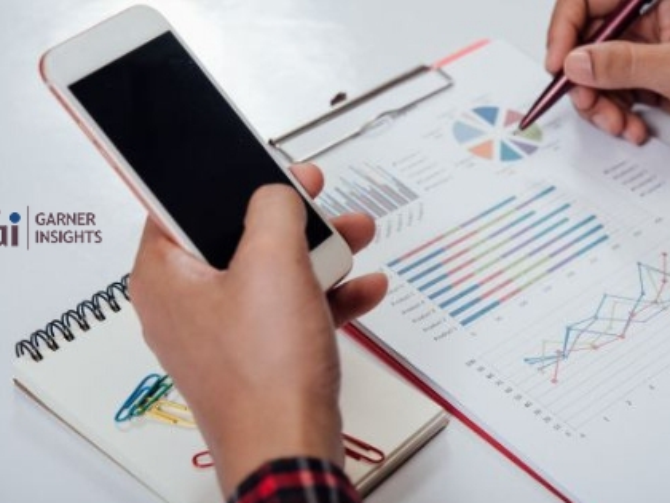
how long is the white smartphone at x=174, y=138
Around 144 millimeters
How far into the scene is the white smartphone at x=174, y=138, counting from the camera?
Around 658 millimeters
